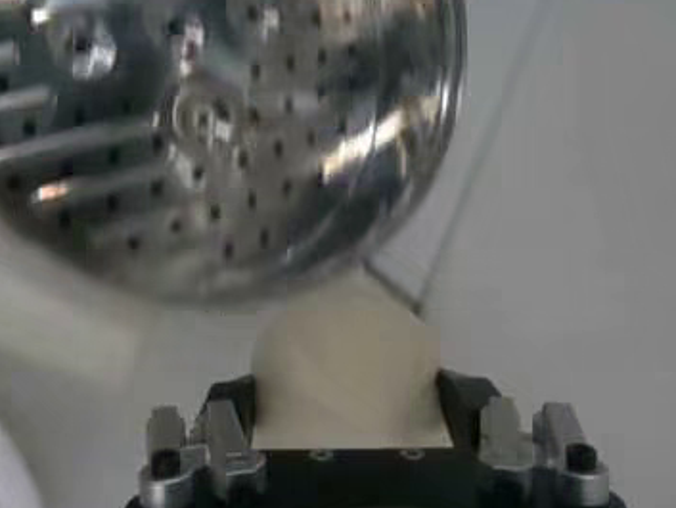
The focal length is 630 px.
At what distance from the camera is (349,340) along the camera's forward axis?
0.749ft

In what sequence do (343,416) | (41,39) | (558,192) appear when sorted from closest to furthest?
(343,416) < (41,39) < (558,192)

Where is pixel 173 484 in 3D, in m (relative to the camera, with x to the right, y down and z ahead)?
(-0.038, 0.053, 0.145)

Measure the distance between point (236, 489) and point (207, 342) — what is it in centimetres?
36.0

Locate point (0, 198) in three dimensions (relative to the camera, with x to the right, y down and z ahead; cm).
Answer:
(-15.7, -2.6, 28.8)

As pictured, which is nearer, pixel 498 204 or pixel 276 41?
pixel 276 41

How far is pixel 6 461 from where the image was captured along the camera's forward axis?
39.3 cm

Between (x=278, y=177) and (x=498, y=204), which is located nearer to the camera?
(x=278, y=177)

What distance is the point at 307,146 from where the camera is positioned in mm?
380

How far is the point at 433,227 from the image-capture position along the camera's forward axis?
63.5 cm

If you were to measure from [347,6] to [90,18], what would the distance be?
0.157m

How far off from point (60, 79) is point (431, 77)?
0.663 feet

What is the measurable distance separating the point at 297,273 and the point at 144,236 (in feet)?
0.278

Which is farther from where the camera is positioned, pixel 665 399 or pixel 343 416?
pixel 665 399

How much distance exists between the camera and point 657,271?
1.500ft

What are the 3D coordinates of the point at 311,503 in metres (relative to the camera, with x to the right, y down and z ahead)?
(-0.006, 0.057, 0.146)

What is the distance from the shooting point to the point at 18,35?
0.295 meters

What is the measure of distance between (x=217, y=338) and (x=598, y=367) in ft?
0.937

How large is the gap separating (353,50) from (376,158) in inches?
2.94

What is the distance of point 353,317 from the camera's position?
0.233 metres

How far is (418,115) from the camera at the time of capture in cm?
36.5

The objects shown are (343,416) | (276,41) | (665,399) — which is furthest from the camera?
(665,399)

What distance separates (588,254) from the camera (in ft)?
1.676
